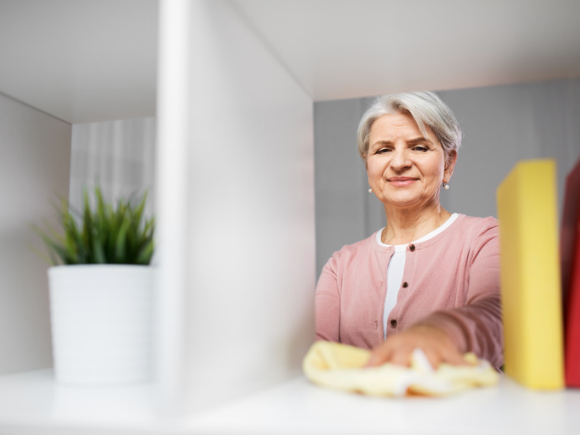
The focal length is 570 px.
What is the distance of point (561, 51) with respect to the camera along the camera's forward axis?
84 cm

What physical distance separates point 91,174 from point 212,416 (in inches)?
33.8

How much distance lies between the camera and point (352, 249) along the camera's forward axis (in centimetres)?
130

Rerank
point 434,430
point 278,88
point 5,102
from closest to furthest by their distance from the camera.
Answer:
point 434,430
point 278,88
point 5,102

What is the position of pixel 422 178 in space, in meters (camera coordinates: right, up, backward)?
(0.31, 0.09, -1.33)

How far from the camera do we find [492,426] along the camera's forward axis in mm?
460

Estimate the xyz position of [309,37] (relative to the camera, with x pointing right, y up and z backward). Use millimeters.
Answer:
(28, 254, -809)

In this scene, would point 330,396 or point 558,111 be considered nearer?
point 330,396

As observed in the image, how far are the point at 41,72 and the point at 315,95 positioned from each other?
472mm

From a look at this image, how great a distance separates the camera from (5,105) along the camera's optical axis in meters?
1.06

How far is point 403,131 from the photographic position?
1.32m

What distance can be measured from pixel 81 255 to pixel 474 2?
636 mm

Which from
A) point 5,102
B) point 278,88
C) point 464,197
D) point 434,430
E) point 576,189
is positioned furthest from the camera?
point 464,197

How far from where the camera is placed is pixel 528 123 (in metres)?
1.21

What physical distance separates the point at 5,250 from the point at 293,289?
53 centimetres

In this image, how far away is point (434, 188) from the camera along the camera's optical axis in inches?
51.5

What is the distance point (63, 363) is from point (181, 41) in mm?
480

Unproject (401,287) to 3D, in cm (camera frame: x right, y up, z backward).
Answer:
(24, -15, -124)

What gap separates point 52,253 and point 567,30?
96 cm

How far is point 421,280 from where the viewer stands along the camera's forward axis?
1.23 meters

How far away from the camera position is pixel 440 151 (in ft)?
4.24

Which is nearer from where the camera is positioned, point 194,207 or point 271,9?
point 194,207

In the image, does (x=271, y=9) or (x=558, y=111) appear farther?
(x=558, y=111)
